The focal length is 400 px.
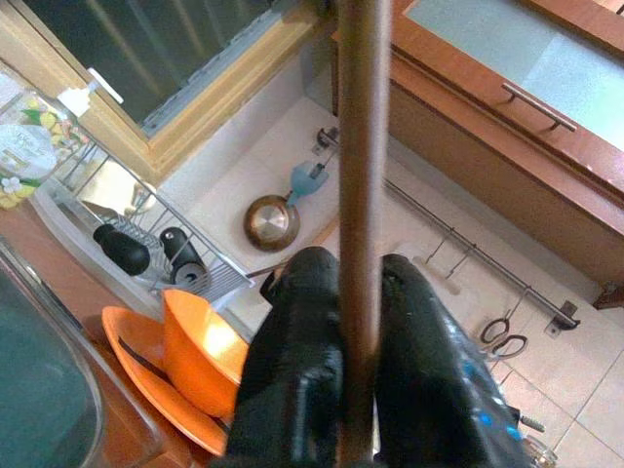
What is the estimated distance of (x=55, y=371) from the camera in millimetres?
297

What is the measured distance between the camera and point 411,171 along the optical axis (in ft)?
3.27

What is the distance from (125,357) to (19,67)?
1.423ft

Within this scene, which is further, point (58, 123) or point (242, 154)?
point (242, 154)

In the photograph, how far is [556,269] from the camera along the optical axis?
91.6 centimetres

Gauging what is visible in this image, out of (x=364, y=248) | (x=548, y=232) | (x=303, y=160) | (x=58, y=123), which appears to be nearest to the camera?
(x=364, y=248)

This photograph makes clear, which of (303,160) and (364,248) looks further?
(303,160)

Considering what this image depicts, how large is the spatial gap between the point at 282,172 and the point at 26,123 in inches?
25.83

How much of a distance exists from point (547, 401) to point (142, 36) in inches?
43.79

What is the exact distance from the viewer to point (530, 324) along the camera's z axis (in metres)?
0.90

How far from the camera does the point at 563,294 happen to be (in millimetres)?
905

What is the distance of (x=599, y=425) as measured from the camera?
2.764 feet

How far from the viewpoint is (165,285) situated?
606mm

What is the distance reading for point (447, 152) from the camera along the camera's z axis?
878mm

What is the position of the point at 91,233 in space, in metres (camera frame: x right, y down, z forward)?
(-0.301, -0.004, 0.523)

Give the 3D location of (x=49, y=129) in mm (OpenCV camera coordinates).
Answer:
(-297, -120, 433)

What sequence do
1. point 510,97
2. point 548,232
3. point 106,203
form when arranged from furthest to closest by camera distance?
1. point 548,232
2. point 510,97
3. point 106,203

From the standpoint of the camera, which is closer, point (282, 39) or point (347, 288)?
point (347, 288)

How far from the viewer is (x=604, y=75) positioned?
78.4cm

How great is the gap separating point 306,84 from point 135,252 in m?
0.75

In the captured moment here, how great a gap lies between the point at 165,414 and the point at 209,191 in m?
0.79

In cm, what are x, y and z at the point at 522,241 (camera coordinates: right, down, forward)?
(49.6, 1.2, 93.6)

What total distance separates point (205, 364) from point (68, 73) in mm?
496
